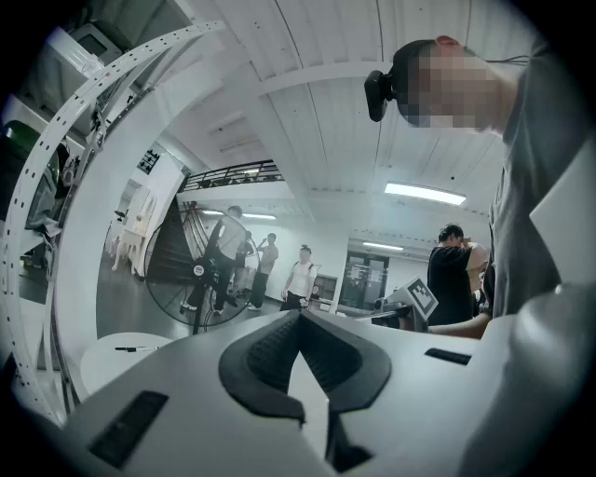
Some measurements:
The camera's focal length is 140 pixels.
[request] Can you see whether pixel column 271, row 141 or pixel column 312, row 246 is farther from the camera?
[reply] Pixel column 312, row 246
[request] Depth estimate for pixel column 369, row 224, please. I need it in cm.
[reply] 355 centimeters
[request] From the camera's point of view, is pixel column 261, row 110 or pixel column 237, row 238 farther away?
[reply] Pixel column 261, row 110
